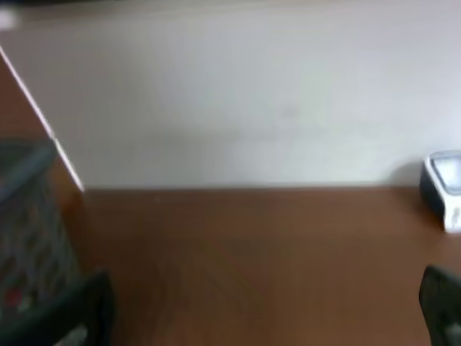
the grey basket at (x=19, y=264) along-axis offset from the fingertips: 14 centimetres
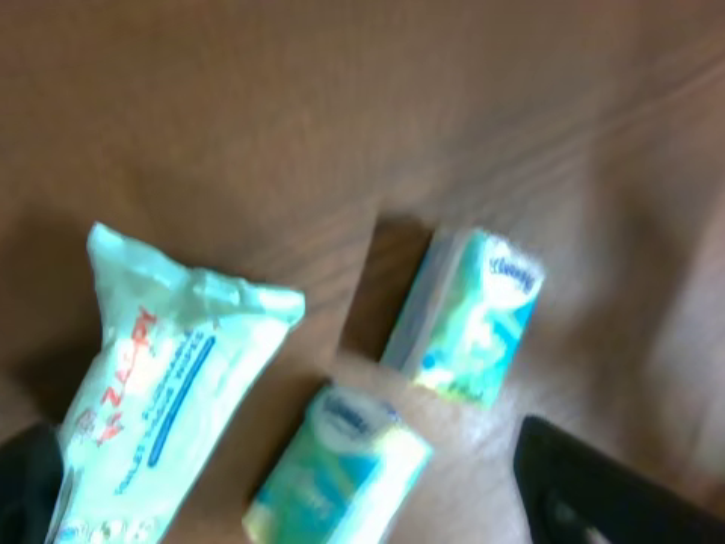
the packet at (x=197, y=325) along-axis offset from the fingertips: 7 centimetres
